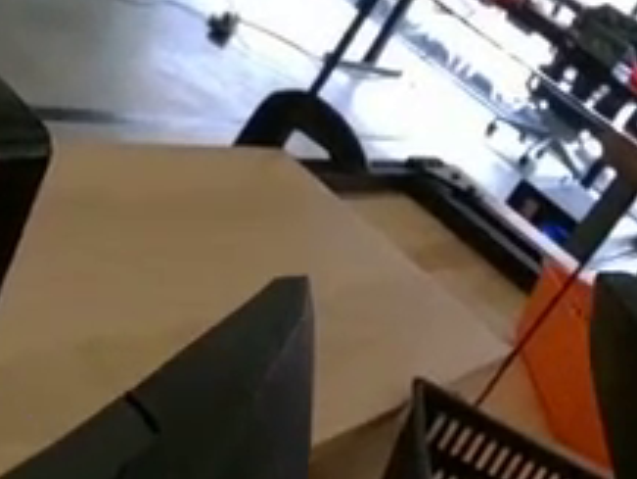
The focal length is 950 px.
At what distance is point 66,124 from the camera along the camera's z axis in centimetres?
265.5

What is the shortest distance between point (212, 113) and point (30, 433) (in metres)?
3.105

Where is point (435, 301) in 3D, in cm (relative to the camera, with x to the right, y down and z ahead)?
(6.7, 3.4, 54.2)

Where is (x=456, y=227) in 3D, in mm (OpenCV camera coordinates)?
(120, -11, 821)

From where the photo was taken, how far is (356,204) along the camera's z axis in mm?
739

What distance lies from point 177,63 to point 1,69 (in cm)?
96.3

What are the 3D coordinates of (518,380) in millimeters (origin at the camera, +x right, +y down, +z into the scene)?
(131, 91, 627)

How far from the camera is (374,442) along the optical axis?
42.6 centimetres

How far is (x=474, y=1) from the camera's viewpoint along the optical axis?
3647mm

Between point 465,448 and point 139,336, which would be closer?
point 139,336

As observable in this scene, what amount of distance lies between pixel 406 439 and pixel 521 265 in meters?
0.408

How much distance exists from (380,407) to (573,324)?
245 mm

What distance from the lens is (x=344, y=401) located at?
0.407 metres

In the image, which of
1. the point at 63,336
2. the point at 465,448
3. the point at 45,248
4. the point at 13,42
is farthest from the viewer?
the point at 13,42

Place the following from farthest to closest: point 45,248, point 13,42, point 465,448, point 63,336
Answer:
1. point 13,42
2. point 465,448
3. point 45,248
4. point 63,336

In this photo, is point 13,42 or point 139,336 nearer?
point 139,336

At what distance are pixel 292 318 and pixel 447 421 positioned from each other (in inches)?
14.25

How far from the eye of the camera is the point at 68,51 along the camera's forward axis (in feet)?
10.226

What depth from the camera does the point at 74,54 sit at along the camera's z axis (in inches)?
123.03

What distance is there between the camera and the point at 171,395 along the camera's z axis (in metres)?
0.077

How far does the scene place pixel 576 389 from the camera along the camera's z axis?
596mm
